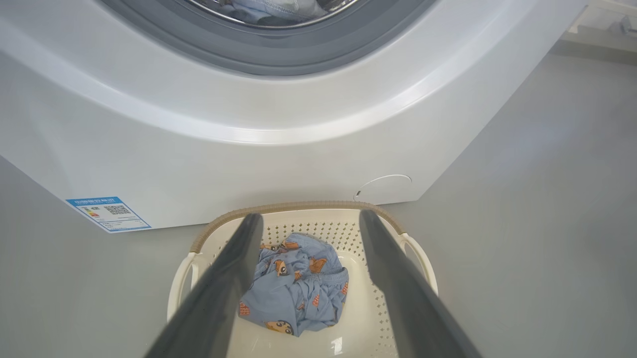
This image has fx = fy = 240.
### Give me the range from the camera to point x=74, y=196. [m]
0.313 metres

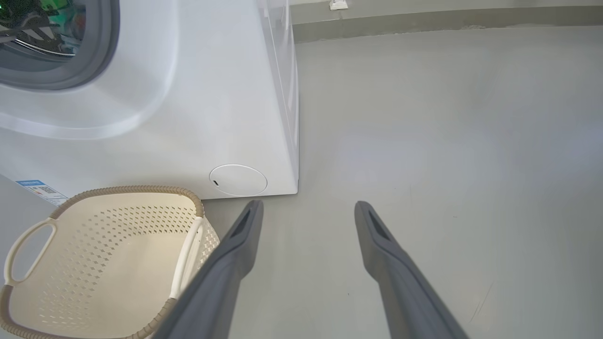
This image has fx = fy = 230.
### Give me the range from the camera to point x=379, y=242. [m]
0.076 metres

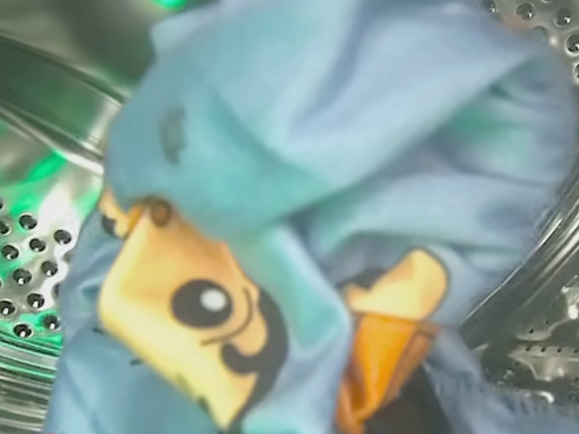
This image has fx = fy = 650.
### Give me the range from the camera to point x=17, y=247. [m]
0.372 metres

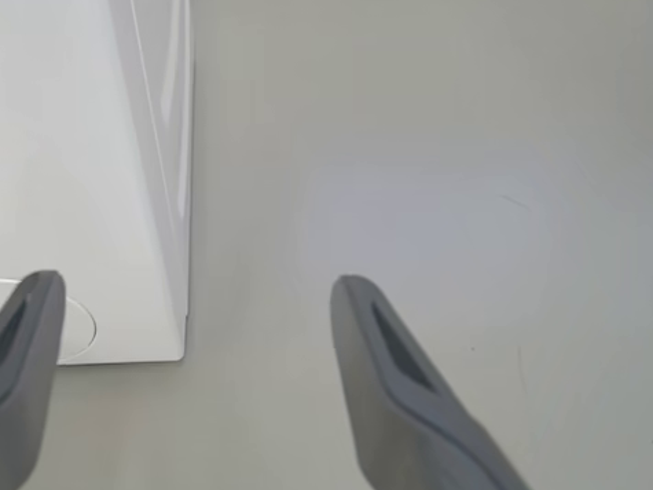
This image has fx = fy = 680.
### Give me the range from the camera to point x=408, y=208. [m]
0.595 metres

